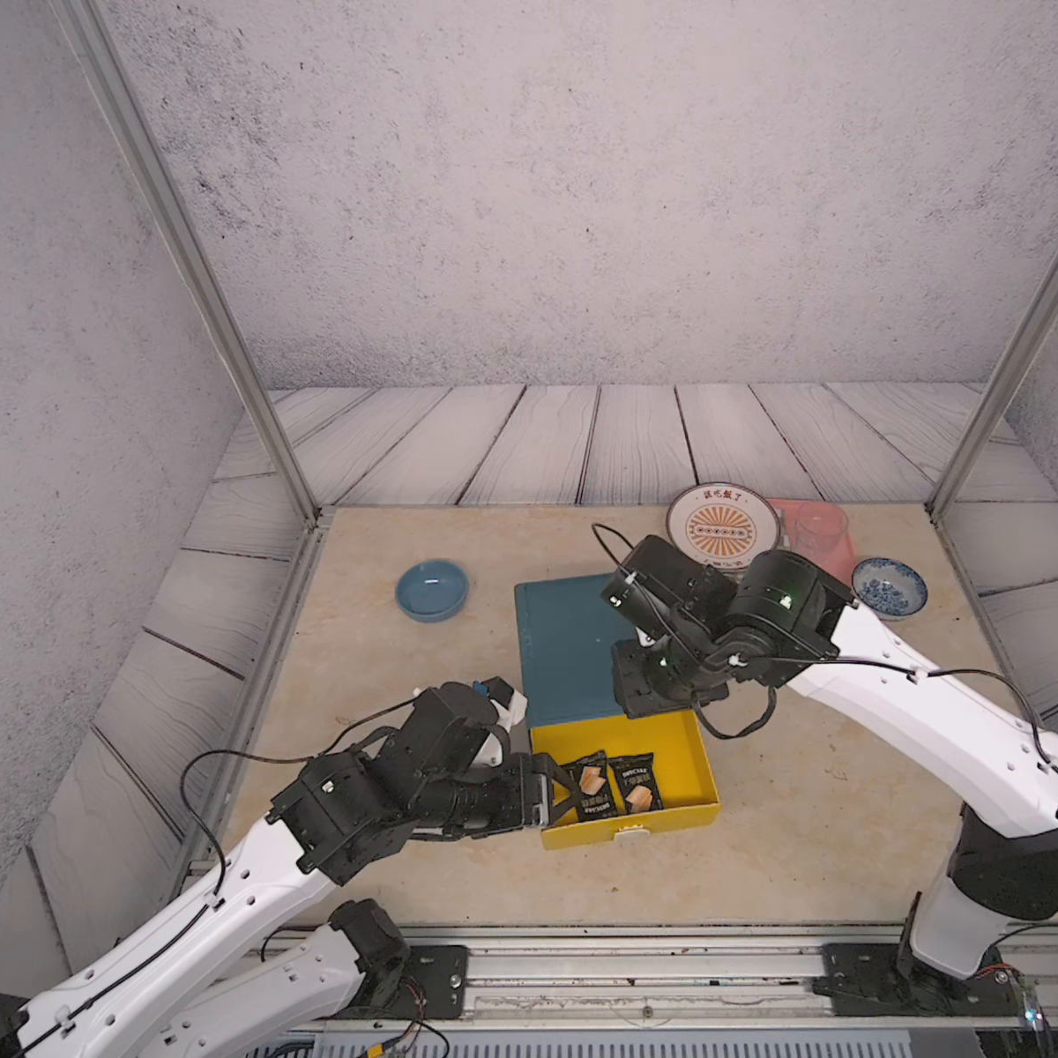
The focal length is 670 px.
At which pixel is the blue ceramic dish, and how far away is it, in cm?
(433, 590), 110.2 cm
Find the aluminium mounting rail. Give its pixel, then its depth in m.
(517, 979), 0.761 m
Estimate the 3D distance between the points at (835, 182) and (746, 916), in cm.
92.1
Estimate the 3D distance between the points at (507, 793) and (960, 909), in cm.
39.4
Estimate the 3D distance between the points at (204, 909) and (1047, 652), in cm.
108.6
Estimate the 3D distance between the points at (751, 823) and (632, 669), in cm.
41.1
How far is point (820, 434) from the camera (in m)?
1.16
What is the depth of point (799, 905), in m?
0.81
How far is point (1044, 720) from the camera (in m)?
1.00
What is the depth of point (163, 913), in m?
0.44
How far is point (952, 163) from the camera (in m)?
0.84
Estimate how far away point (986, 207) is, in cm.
87.6
